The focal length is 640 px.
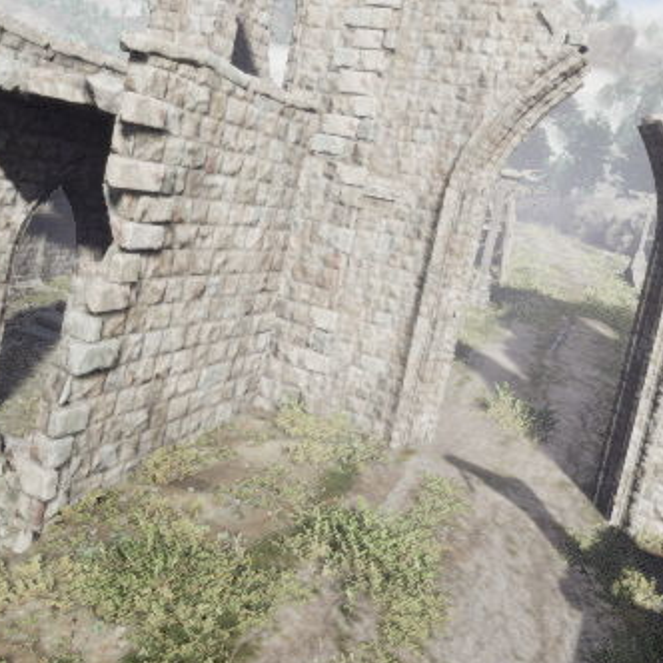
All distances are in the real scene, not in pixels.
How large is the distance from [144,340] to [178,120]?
10.8ft

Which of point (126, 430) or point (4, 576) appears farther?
point (126, 430)

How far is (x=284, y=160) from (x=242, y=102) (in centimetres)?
185

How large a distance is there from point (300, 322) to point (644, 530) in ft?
22.6

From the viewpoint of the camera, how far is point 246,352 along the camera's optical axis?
12467 millimetres

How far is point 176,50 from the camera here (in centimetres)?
823

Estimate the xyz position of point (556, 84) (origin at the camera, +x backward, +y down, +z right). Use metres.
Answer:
(-10.70, -4.36, 3.94)

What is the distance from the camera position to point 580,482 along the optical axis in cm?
1233

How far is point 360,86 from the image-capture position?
1161 centimetres

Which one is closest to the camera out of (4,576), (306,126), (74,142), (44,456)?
(4,576)

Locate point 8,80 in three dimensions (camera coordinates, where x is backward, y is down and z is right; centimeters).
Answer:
(-820, -342, -437)

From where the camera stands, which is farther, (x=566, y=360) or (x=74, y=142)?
(x=566, y=360)

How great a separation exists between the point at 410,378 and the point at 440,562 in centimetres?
358

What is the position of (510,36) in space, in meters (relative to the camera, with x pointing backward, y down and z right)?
(-10.88, -5.34, 3.22)

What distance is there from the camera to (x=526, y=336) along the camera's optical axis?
818 inches

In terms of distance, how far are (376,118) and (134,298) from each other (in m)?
5.71

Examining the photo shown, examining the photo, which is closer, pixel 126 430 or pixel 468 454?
pixel 126 430

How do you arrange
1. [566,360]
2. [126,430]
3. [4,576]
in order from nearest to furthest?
[4,576], [126,430], [566,360]

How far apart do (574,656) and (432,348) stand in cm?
528

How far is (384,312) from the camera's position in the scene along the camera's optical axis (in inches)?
492

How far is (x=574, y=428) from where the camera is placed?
575 inches

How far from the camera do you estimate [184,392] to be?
432 inches

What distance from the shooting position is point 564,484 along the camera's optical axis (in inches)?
479
